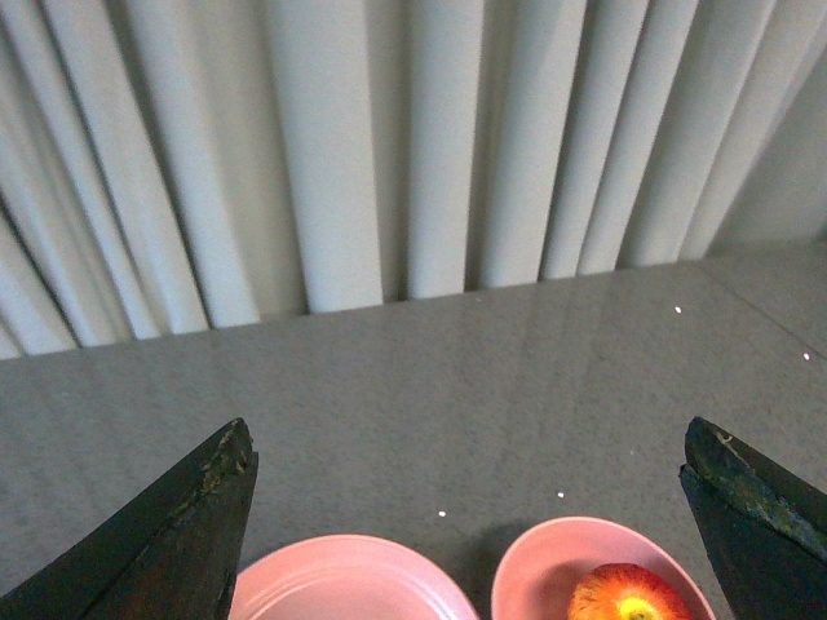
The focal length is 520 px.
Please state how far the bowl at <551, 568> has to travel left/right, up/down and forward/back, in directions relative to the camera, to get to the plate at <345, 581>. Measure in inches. left by 5.6 in, down by 0.5 in, forward by 0.2 in
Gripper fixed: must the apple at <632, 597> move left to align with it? yes
